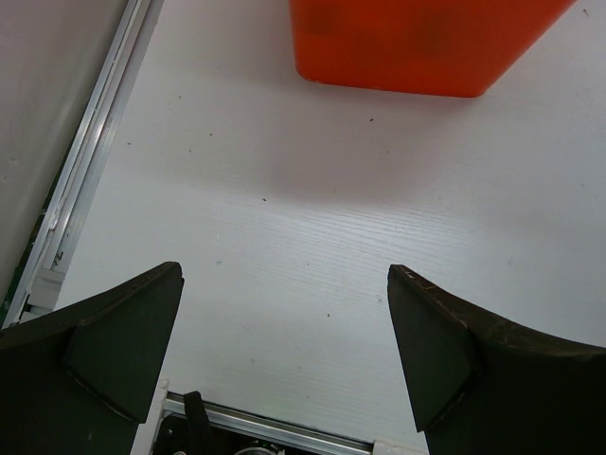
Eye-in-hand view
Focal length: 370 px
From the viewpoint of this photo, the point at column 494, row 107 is 16.4 in away.
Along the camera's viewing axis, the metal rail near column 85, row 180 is 16.8 in out.
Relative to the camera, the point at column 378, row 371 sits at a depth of 14.3 in.
